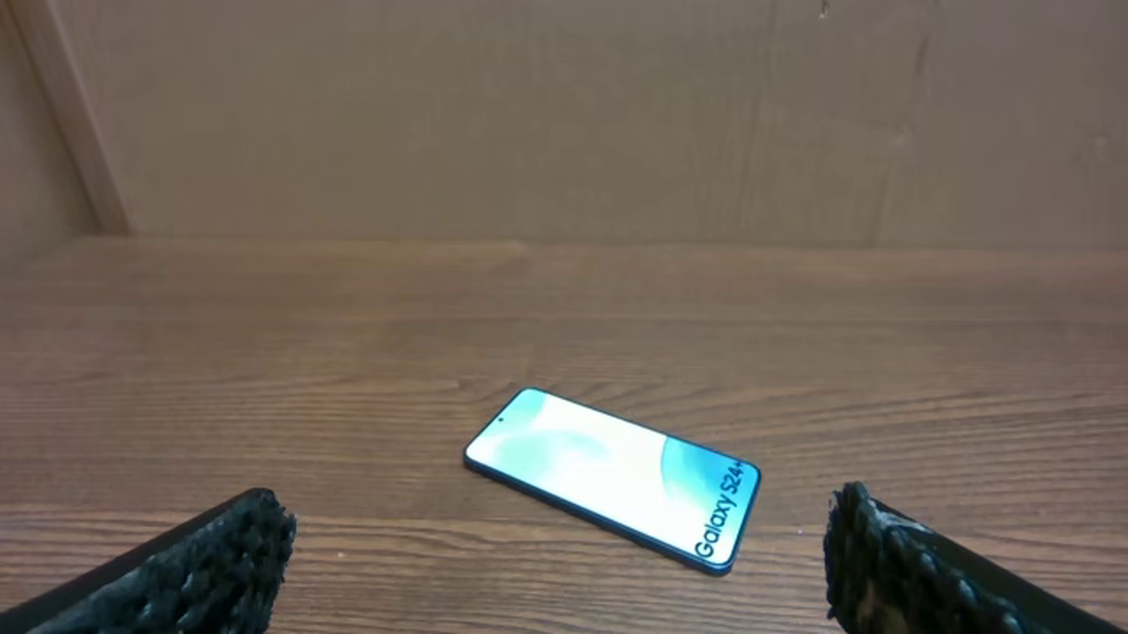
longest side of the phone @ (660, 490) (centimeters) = 15.7
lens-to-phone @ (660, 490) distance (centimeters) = 30.8
